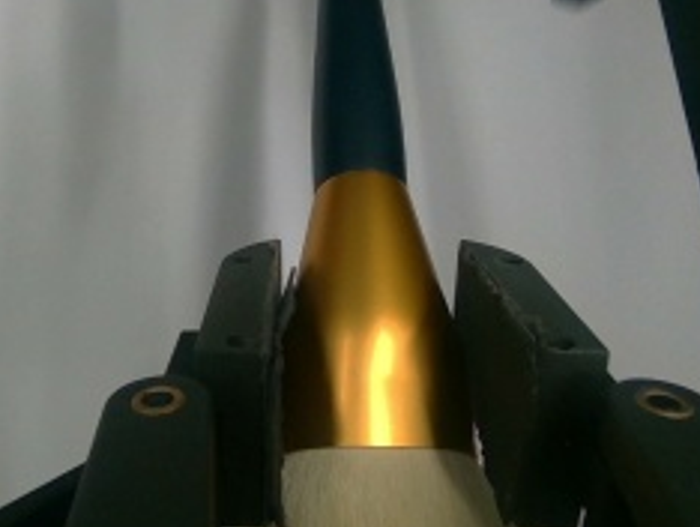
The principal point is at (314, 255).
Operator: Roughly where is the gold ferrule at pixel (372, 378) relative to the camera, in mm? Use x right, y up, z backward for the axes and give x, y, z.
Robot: 7, -14, -74
